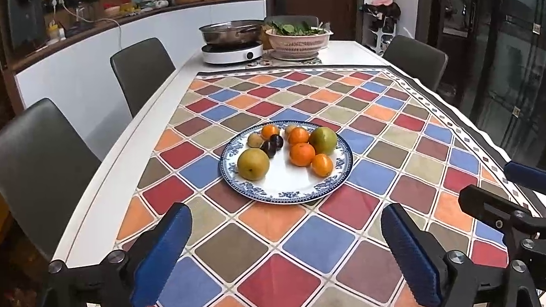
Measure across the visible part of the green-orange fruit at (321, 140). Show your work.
Real size ≈ 4.8 cm
Edge pixels: (308, 138), (337, 143)
Size in the image = √((337 - 308)² + (143 - 138)²) = 29 px
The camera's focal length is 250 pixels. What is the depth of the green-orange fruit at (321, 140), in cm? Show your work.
Depth = focal length × real size / size in the image = 250 × 4.8 / 29 = 41.4 cm
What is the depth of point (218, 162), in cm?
42.5
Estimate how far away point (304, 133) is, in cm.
43.7
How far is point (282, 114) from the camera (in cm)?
56.9
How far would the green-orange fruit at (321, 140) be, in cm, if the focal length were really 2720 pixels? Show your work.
Depth = focal length × real size / size in the image = 2720 × 4.8 / 29 = 450.2 cm
